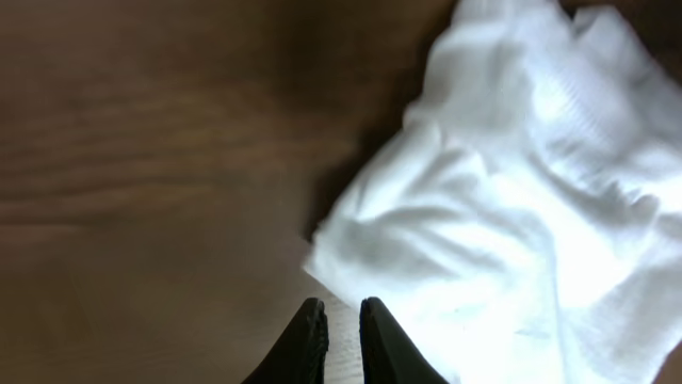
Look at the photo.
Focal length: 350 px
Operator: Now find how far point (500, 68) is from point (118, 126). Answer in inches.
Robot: Best guess: 8.5 in.
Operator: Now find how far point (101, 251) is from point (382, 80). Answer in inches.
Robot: Best guess: 7.8 in.
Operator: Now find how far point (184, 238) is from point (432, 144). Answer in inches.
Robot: Best guess: 6.1 in.
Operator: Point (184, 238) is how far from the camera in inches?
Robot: The camera is 8.2 in from point (184, 238).
